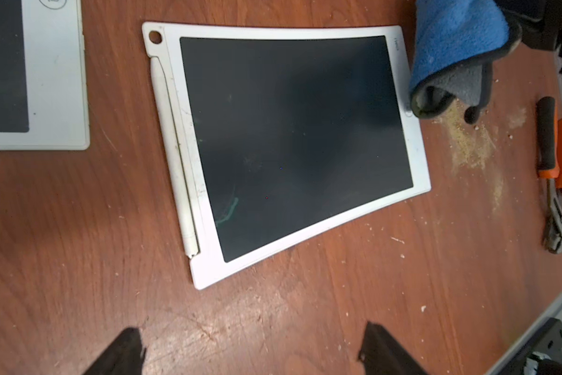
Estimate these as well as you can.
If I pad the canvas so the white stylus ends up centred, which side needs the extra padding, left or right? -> left
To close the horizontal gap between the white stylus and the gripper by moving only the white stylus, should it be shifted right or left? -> right
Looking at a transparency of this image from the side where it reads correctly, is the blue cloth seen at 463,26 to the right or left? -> right
